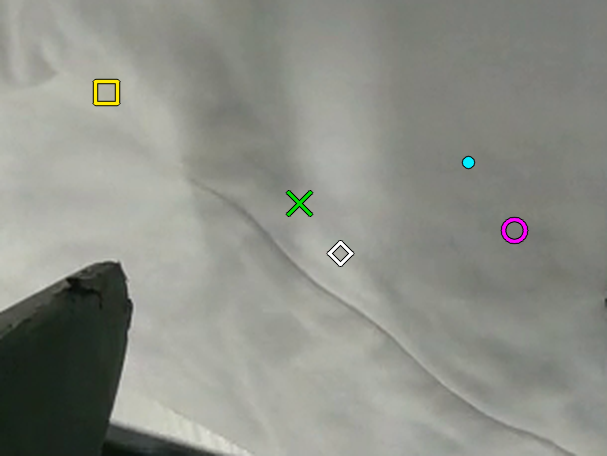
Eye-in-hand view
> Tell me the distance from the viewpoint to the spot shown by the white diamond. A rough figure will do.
0.18m
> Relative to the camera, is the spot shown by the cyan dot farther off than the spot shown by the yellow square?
no
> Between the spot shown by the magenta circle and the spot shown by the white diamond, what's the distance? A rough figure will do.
0.04m
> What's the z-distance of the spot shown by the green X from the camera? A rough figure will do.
0.18m
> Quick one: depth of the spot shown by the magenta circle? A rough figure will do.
0.16m
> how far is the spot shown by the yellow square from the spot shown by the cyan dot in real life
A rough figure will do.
0.08m
